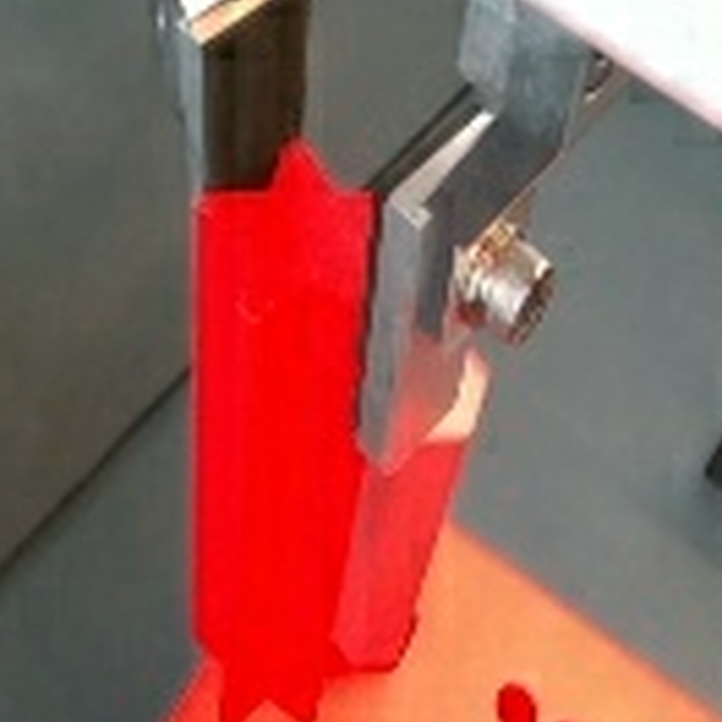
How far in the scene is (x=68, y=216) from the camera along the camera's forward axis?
14.53 inches

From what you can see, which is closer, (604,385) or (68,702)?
(68,702)

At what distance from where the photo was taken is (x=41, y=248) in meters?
0.36

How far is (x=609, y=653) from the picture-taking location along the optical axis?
317mm

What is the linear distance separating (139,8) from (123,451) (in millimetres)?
151

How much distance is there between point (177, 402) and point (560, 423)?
188 mm

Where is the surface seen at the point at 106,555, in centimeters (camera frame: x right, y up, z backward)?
(-11.1, -6.3, -36.1)

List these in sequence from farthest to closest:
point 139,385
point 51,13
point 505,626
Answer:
point 139,385, point 51,13, point 505,626

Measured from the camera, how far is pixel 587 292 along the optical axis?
1.591 feet

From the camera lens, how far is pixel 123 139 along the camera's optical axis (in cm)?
38.8

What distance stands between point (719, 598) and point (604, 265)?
0.16 meters

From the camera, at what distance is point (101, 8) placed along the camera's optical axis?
383 mm

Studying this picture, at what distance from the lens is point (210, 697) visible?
0.934ft

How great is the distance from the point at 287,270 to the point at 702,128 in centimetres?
49.5

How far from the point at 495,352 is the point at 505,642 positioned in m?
0.16

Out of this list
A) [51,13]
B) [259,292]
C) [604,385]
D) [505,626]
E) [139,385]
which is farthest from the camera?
[604,385]

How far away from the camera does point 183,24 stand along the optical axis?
0.437 ft

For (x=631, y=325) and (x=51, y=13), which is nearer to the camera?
(x=51, y=13)

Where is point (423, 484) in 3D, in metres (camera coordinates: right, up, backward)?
(0.017, -0.025, -0.235)

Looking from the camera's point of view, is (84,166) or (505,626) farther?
(84,166)

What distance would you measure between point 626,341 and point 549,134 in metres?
0.38

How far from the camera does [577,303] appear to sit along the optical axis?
1.575 feet

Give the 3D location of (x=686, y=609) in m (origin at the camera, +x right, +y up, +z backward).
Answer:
(0.145, -0.084, -0.392)
